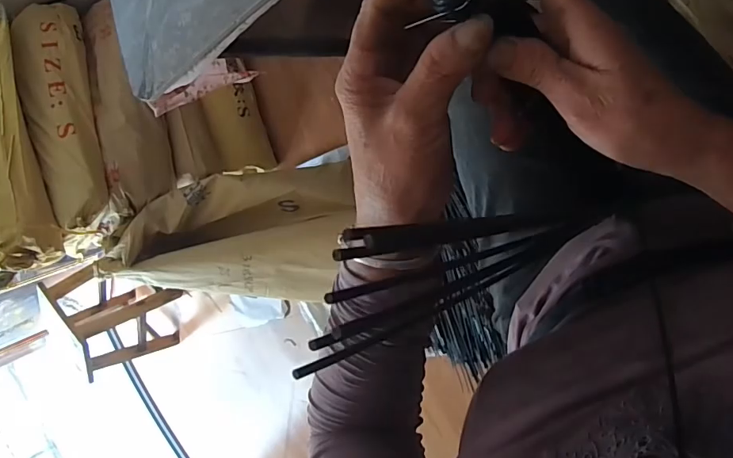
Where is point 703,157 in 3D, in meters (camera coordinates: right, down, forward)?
(0.161, -0.028, 0.192)

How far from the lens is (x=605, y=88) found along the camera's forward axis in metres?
0.196

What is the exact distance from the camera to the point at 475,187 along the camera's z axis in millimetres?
498

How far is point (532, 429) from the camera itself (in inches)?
9.20

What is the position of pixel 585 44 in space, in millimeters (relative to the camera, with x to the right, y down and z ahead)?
(101, -83, 198)

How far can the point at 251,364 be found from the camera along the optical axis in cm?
203.8

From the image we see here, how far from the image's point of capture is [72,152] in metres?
0.991

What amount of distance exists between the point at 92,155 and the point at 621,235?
1121 mm

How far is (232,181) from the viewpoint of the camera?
1146 mm

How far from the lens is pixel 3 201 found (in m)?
0.892

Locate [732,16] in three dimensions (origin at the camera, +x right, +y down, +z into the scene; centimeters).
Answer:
(75.8, -41.3, 72.8)

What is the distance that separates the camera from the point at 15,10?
1.097 meters

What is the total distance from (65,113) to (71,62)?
0.160m

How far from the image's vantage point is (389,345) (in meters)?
0.303
